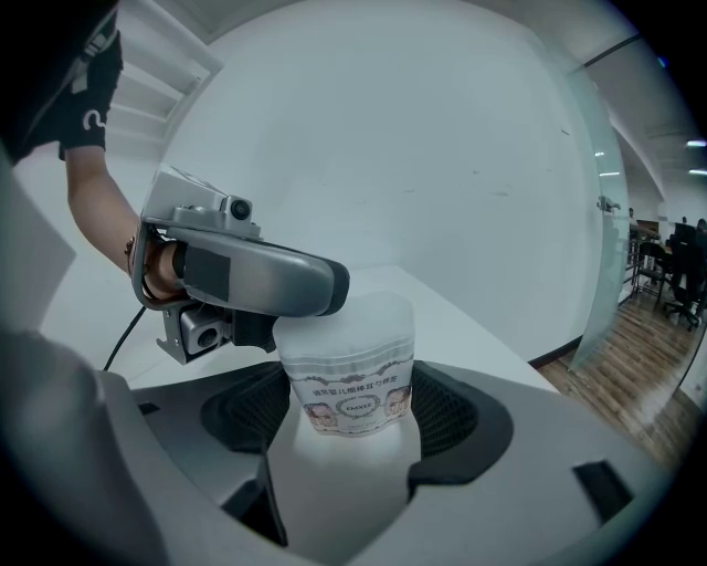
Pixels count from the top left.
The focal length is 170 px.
Depth check: is the cotton swab container located at (x=357, y=380) in front of the spot at (x=345, y=230) from the camera's point of view? Yes.
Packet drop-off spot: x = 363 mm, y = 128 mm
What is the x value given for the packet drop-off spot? The x value for the packet drop-off spot is 363 mm.
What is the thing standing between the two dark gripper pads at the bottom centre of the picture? It is a white packet with printed Chinese text and pictures of babies on its front.
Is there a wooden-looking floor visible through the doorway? Yes, there is.
What distance is the spot at (x=391, y=355) from the camera at? Report lengths in inches. Digits only. 2.7
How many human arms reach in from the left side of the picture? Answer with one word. One
